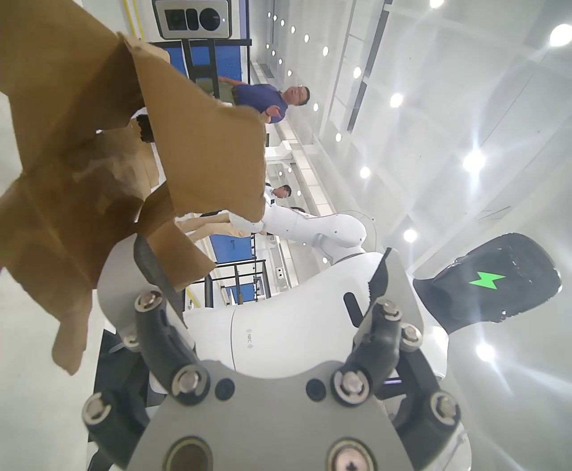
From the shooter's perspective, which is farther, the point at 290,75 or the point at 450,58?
the point at 290,75

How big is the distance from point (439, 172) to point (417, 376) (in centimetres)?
467.7

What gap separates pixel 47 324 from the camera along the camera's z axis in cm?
23.2

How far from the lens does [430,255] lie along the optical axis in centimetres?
393.0

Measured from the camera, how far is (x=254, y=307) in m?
0.519

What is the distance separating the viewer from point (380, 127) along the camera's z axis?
4.345 meters

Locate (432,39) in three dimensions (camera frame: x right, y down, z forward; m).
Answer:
(2.532, -3.181, 3.072)

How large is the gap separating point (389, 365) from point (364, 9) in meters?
6.211

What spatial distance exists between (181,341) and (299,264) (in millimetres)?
5714

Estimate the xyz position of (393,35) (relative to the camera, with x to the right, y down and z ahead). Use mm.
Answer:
(2179, -3698, 3560)

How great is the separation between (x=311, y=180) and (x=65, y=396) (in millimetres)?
6401

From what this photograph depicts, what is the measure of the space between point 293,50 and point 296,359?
7.976 m

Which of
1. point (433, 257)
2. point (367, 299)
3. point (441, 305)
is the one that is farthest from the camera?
point (433, 257)

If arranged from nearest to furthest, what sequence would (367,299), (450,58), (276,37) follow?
(367,299) → (450,58) → (276,37)

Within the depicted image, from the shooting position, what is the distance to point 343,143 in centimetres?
541.9

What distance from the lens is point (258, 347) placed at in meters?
0.442

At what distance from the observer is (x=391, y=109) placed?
158.63 inches

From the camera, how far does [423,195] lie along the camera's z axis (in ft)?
12.933

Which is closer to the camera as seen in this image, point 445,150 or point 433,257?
point 445,150

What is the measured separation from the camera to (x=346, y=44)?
449.0 centimetres

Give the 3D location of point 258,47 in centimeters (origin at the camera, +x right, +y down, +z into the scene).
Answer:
(-45.1, -606.6, 644.5)

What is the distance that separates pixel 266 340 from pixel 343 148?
589.2cm
